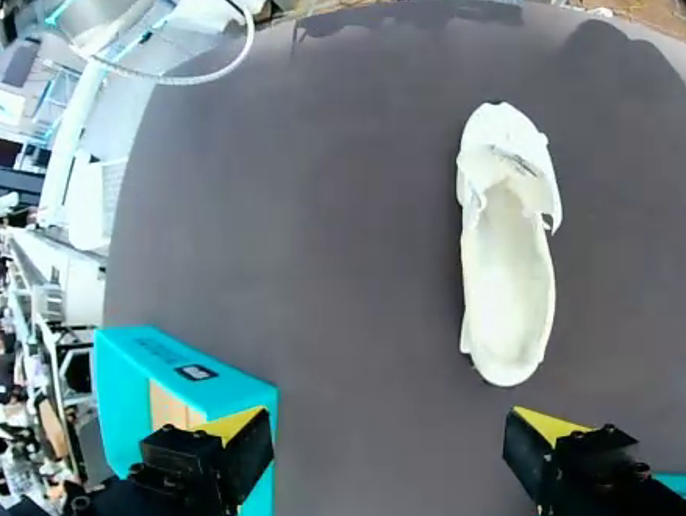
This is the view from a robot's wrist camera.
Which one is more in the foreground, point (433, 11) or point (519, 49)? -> point (519, 49)
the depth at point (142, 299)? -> ~63.1 centimetres
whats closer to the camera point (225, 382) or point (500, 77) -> point (500, 77)
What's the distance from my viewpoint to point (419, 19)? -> ~41.2 centimetres
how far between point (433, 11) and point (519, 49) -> ~15.6 centimetres
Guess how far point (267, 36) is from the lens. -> ~55.5 centimetres
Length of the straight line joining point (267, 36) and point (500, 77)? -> ~46.6 centimetres
